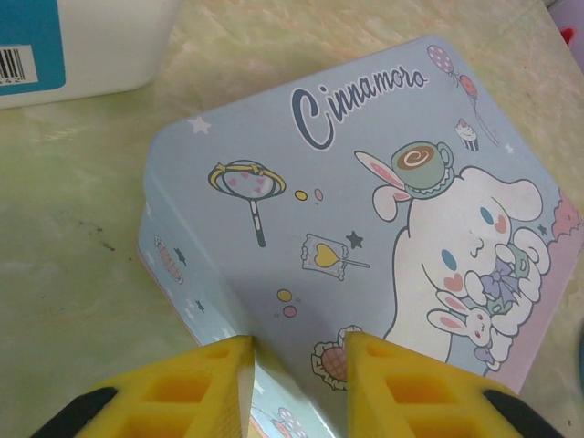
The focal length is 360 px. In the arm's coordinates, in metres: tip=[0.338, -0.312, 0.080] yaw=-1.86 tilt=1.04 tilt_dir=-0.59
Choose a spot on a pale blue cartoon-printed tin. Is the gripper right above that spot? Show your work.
Pale blue cartoon-printed tin: pixel (368, 196)
Going straight down, the gripper lands at: (296, 330)
Gap right in the picture ≈ 0.022 m
Gap up in the picture ≈ 0.043 m
Picture right, in the arm's axes = (cos(yaw), sin(yaw)) = (cos(-1.86), sin(-1.86)) = (-0.285, -0.958)
Picture up, in the arm's axes = (-sin(yaw), cos(yaw)) = (0.958, -0.285)
Move = gap right × picture right + gap up × picture up = 0.022 × (-0.285, -0.958) + 0.043 × (0.958, -0.285) = (0.035, -0.033) m
New position = tip + move = (0.338, -0.312) + (0.035, -0.033) = (0.373, -0.345) m
Distance to move = √(0.035² + (-0.033)²) = 0.048 m
Lined up (within 0.02 m)? 0.048 ≥ 0.02, so no
